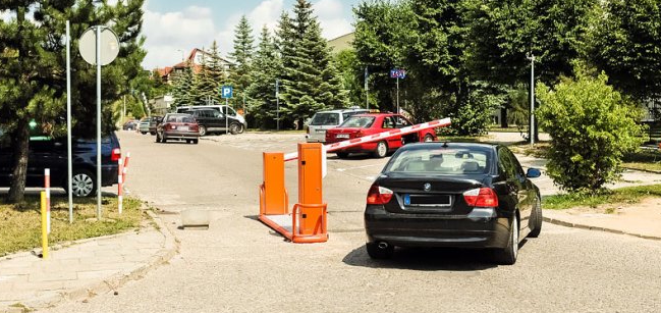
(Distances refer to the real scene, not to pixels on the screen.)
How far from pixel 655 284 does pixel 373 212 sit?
2.93m

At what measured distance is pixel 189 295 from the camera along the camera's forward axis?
23.7ft

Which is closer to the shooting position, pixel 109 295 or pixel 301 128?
pixel 109 295

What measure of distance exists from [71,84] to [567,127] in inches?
341

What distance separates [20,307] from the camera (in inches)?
258

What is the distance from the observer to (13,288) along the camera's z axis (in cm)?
722

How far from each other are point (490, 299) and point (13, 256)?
5.36 metres

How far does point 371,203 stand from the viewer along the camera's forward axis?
8619 millimetres

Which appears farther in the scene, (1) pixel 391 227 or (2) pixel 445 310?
(1) pixel 391 227

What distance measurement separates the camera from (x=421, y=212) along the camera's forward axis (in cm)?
833

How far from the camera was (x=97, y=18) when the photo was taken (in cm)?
1260

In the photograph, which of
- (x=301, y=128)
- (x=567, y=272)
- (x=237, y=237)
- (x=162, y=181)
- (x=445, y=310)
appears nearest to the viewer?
(x=445, y=310)

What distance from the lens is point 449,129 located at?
41.3 m

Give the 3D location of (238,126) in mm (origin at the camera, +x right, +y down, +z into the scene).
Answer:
(-6486, -2090, 55020)

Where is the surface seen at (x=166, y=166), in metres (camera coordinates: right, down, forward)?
(-5.17, 0.32, 24.53)

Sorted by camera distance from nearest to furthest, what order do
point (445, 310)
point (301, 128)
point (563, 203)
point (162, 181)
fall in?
point (445, 310)
point (563, 203)
point (162, 181)
point (301, 128)

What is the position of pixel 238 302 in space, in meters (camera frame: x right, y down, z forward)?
(-0.81, 1.29, 6.88)

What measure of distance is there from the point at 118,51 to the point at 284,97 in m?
50.4

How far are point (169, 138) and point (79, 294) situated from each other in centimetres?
3477

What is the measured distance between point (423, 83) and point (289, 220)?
30323 millimetres

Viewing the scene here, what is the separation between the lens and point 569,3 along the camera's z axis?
31236mm

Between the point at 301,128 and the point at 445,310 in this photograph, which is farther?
the point at 301,128

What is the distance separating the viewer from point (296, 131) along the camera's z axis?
205 ft
